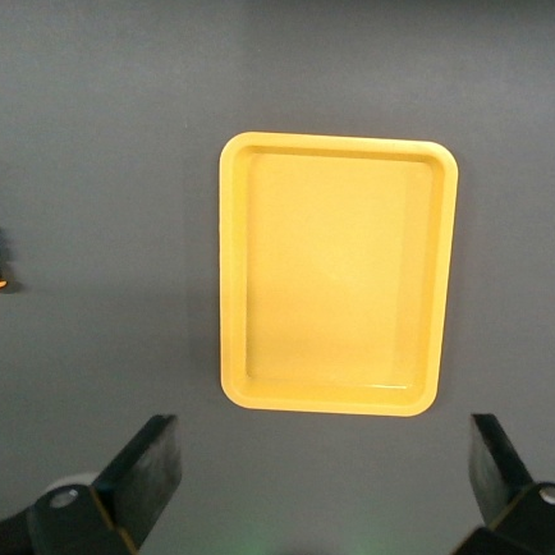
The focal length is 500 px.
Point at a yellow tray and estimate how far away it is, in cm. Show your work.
Position in the image: (336, 223)
Opposite edges: (326, 410), (340, 137)
Size in the image = √((340 - 326)² + (410 - 137)²) = 273 px
True size ≈ 33.1 cm
Distance = focal length · true size / size in the image = 500 · 33.1 / 273 = 60.6 cm
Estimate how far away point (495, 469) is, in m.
0.118
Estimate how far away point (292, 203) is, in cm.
58.5
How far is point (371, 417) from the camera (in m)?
0.646
